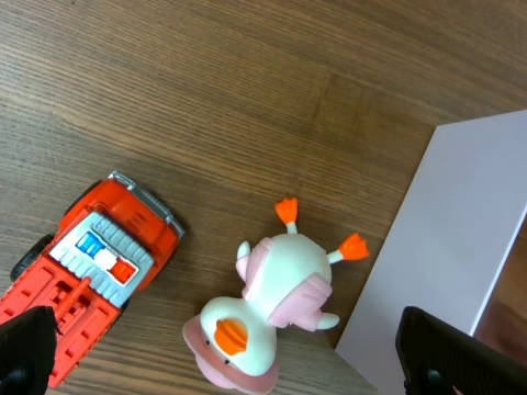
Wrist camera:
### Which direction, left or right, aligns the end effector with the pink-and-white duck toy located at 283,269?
Right.

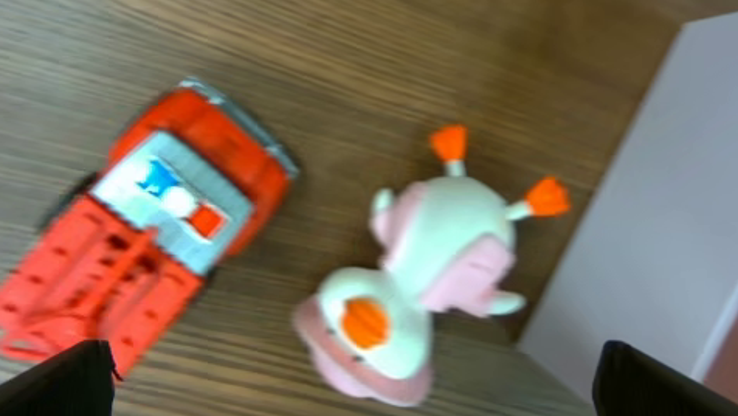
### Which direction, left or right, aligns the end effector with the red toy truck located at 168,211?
Left.

